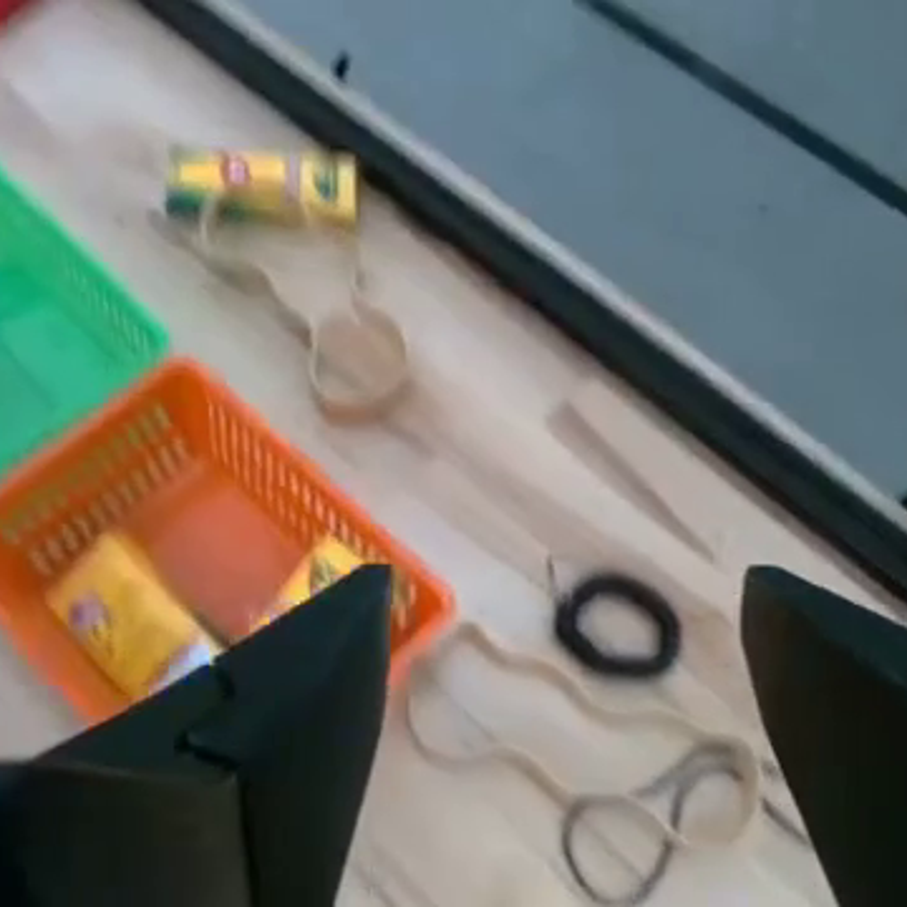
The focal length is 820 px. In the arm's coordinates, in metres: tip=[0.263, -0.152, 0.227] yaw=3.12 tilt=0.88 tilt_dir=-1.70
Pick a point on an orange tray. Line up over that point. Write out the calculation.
Orange tray: at (175, 469)
Spot straight below the gripper: (444, 809)
Gap right in the image ≈ -0.123 m
Gap up in the image ≈ 0.133 m
Image right, in the arm's axes = (cos(yaw), sin(yaw)) = (cos(3.12), sin(3.12)) = (-1.000, 0.022)
Image up, in the arm's axes = (-sin(yaw), cos(yaw)) = (-0.022, -1.000)
Move = gap right × image right + gap up × image up = -0.123 × (-1.000, 0.022) + 0.133 × (-0.022, -1.000) = (0.120, -0.136) m
Goal = tip + move = (0.263, -0.152) + (0.120, -0.136) = (0.383, -0.288) m
Distance to move = √(0.120² + (-0.136)²) = 0.181 m
Lined up to begin with (within 0.02 m)? 0.181 ≥ 0.02, so no
